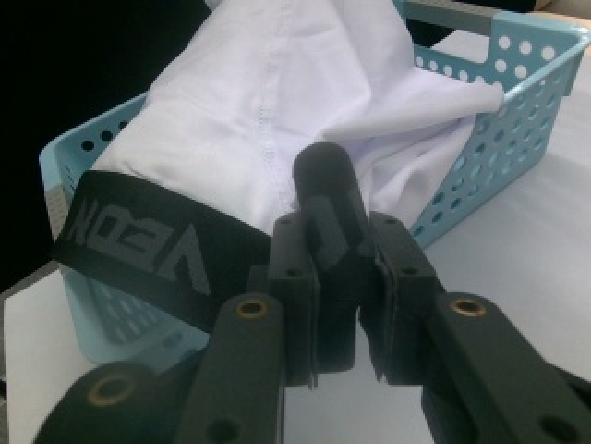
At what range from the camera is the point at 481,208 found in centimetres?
25.7

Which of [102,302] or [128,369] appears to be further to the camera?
[102,302]

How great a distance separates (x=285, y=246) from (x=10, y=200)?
48.98 inches

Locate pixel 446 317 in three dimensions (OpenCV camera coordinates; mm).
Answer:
(26, 16, 68)

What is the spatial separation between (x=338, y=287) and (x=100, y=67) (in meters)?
1.064

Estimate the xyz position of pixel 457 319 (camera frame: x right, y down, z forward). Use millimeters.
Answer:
(27, 16, 67)

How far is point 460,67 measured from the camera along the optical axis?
29.1 cm

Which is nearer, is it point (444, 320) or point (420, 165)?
point (444, 320)

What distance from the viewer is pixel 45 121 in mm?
982

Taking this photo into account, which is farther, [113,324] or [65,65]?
[65,65]

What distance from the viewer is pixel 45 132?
3.273ft

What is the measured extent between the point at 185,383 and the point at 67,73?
108.0 centimetres

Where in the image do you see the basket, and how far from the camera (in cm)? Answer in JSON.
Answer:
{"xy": [518, 102], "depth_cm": 20.6}

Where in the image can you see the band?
(148, 250)

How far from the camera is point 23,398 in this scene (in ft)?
0.824

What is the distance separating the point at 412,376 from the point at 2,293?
4.933 feet

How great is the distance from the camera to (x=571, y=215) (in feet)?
0.777

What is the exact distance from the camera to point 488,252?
23.5 centimetres

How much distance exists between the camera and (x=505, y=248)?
0.234m
